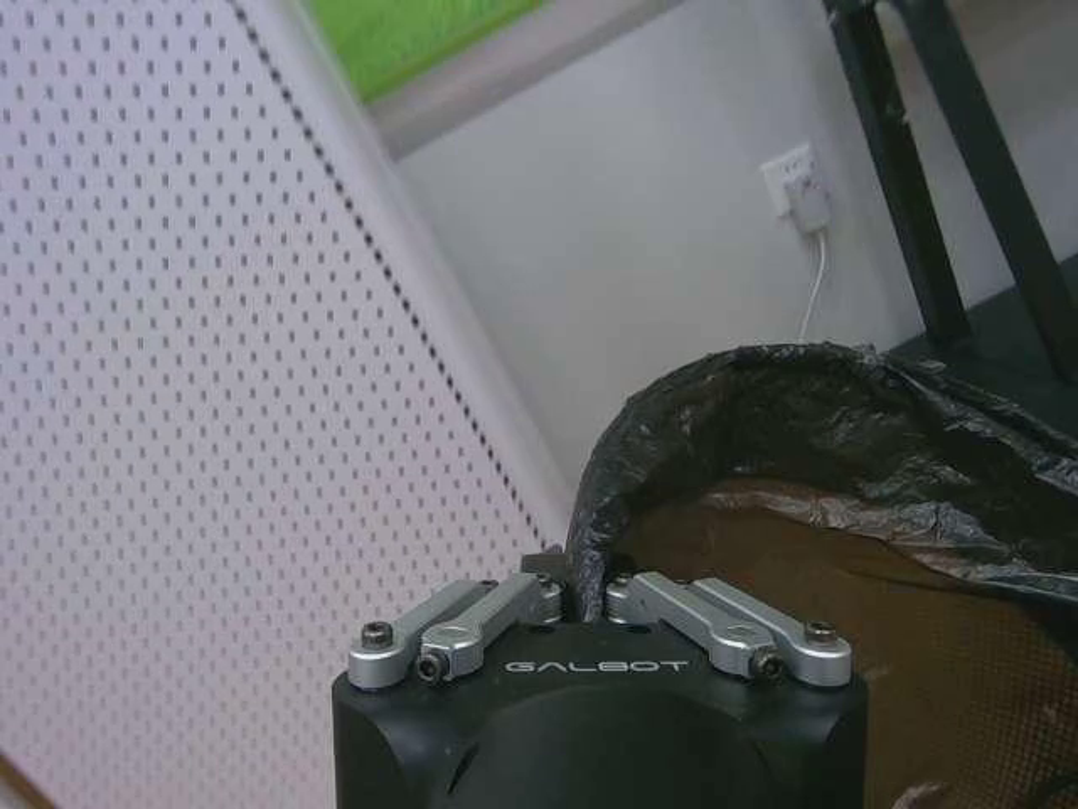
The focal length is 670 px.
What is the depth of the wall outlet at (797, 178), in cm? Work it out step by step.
Actual size ≈ 7.6 cm
Edges: (767, 190), (817, 171)
Size in pixels = √((817 − 767)² + (190 − 171)²) = 53 px
Distance = focal length × actual size / size in pixels = 670 × 7.6 / 53 = 96.1 cm
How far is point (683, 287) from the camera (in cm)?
104.4
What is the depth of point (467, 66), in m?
0.93
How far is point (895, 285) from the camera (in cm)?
106.4
